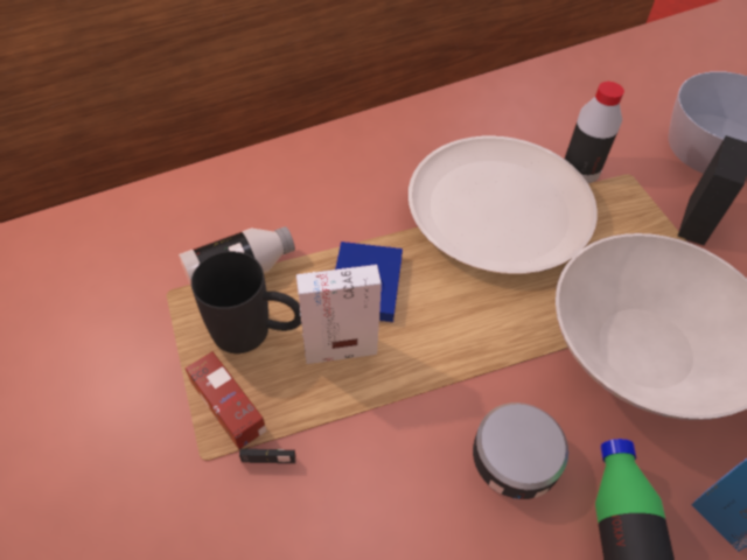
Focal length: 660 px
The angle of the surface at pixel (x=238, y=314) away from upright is 0 degrees.
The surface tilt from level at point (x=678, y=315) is 33 degrees.
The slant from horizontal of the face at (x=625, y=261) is 46 degrees.
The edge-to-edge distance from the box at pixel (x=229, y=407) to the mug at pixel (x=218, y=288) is 0.015 meters.
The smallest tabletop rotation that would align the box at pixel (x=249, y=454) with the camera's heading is 89 degrees.
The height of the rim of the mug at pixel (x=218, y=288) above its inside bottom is 0.087 meters.
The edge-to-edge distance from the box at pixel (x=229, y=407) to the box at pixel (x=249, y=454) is 0.006 meters.
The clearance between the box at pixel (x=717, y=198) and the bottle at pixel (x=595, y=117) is 0.113 meters.
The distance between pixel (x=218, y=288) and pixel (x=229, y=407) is 0.136 meters.
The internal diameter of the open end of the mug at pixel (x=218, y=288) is 0.068 meters.
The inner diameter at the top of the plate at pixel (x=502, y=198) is 0.221 meters.
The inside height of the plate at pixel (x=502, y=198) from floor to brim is 0.018 meters.
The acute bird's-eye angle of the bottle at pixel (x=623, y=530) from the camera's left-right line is 88 degrees.
